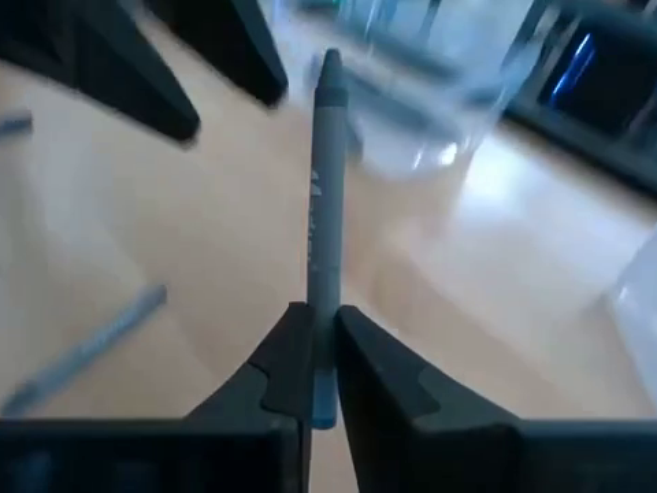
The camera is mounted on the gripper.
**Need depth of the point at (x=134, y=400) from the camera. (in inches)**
7.2 in.

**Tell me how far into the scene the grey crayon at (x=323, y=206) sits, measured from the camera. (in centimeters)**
10.4 cm.

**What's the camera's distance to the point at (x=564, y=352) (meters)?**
0.255 m.

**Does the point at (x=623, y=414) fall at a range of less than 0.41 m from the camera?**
Yes.

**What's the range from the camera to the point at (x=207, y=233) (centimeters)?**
26.1 cm.

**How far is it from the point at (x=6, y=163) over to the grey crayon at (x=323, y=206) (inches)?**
10.6 in.

